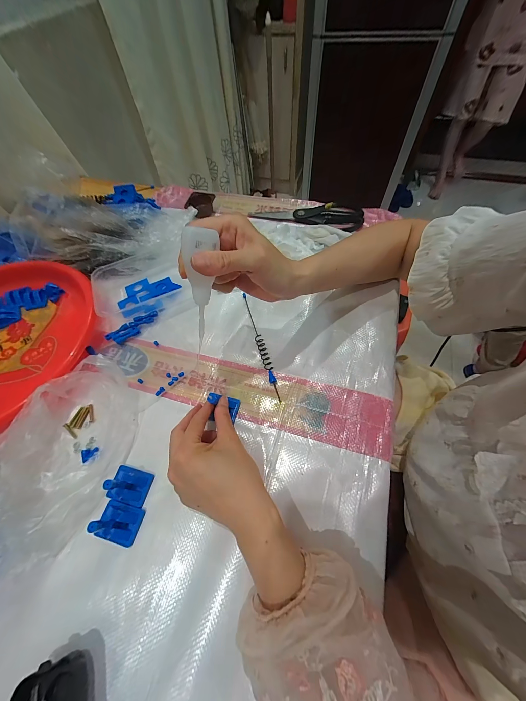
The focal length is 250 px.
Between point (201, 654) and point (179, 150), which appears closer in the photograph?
point (201, 654)

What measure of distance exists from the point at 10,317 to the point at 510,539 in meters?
0.724

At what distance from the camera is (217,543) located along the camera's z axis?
252 millimetres

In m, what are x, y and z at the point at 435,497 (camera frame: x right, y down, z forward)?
(0.234, 0.198, 0.334)

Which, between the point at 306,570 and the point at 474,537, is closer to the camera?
the point at 306,570

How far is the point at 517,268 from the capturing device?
0.739 ft

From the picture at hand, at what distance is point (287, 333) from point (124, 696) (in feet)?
1.274

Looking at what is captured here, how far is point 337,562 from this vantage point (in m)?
0.205

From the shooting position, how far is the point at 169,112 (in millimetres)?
889

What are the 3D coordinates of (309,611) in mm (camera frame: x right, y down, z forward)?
(33, 184, 174)

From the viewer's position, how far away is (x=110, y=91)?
72.8 centimetres

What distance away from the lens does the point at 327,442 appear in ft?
0.969

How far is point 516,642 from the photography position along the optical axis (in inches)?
8.44

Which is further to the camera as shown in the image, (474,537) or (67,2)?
(67,2)

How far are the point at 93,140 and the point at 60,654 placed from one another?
1162 millimetres

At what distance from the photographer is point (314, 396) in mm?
321

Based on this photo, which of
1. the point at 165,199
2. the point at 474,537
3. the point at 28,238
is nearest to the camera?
the point at 474,537

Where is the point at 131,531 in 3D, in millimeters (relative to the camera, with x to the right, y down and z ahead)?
(-140, 192, 262)

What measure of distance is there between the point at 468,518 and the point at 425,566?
0.540ft

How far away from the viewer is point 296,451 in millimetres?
293

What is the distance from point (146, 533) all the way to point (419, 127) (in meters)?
2.509

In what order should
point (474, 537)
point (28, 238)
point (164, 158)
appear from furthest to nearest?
point (164, 158)
point (28, 238)
point (474, 537)

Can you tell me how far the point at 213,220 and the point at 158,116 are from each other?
1.012 meters
